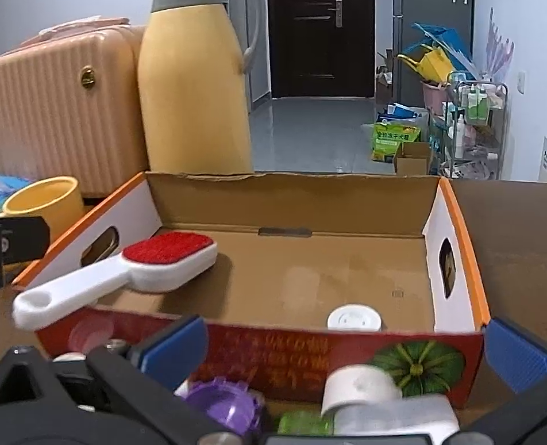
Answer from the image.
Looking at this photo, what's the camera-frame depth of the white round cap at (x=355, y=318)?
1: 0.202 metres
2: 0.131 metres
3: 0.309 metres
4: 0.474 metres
3
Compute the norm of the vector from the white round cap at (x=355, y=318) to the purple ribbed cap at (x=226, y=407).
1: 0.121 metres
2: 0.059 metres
1
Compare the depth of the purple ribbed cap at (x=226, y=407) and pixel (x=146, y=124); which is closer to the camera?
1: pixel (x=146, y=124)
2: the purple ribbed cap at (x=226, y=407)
2
